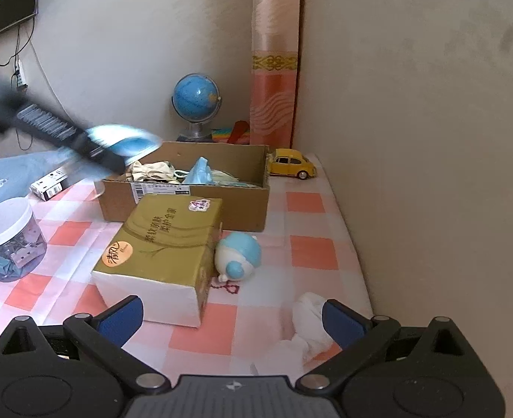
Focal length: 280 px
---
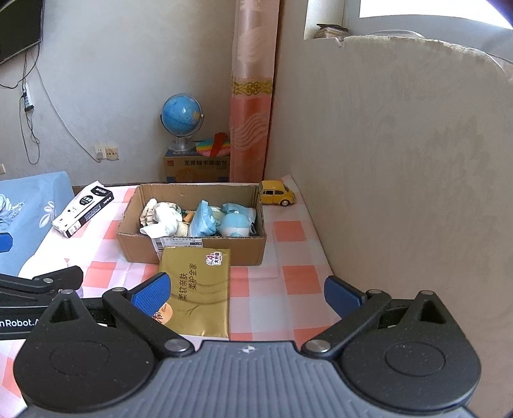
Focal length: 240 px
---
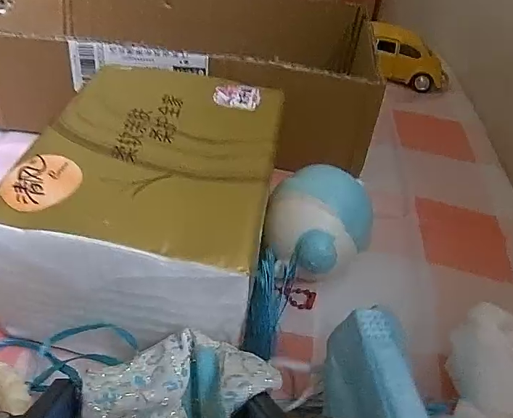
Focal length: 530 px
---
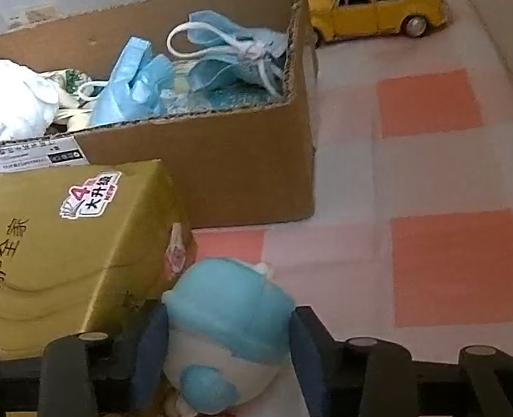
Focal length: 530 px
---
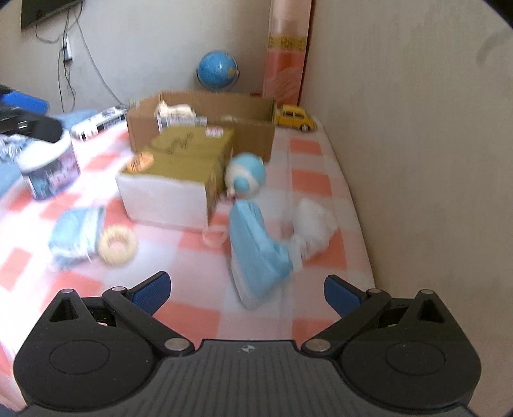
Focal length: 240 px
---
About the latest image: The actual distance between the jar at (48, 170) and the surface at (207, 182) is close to twenty-five centimetres.
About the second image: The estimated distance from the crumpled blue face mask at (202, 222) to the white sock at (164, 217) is six centimetres.
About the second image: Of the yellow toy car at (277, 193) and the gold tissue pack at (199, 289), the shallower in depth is the gold tissue pack.
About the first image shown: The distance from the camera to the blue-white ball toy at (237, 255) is twenty-six centimetres.
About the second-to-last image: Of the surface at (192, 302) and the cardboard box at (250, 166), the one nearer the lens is the surface at (192, 302).
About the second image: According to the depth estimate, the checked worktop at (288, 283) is thirty-five centimetres from the camera.
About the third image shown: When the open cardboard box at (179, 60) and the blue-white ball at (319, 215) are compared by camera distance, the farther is the open cardboard box.
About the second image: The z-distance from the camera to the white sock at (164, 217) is thirty-four centimetres.
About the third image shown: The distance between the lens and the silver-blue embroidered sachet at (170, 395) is thirteen centimetres.
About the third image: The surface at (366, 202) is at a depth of twenty-three centimetres.
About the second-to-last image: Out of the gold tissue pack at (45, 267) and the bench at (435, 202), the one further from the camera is the bench.
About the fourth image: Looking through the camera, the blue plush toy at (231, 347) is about sixteen centimetres away.
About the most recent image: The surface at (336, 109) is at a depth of forty-one centimetres.
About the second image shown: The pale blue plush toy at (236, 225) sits thirty-five centimetres from the camera.
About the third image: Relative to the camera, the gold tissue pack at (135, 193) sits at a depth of eighteen centimetres.
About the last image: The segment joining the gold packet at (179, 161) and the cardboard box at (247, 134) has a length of twelve centimetres.
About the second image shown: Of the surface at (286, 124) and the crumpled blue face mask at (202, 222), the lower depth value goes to the crumpled blue face mask at (202, 222).
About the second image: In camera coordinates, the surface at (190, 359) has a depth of five centimetres.
